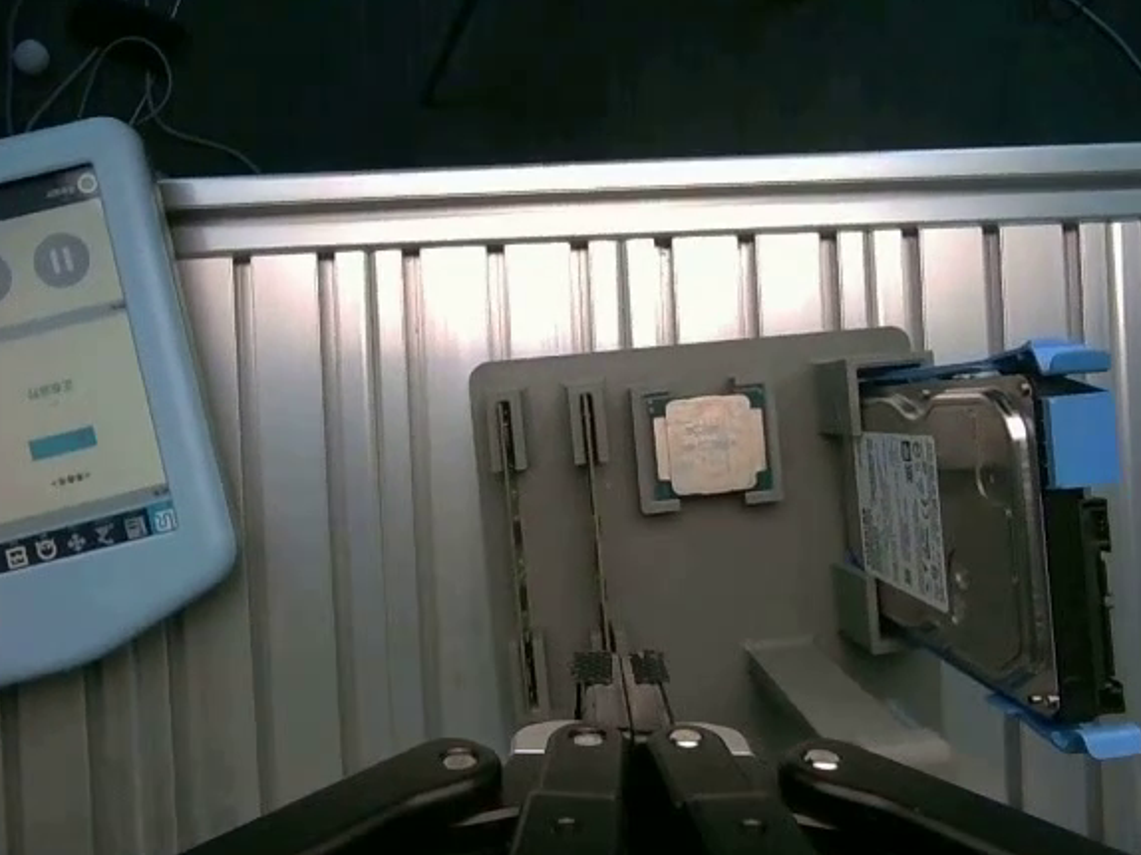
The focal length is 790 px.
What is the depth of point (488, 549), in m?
0.365
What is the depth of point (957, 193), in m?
0.380
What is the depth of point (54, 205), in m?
0.339
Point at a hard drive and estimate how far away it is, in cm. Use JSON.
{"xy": [986, 557], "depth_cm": 24.2}
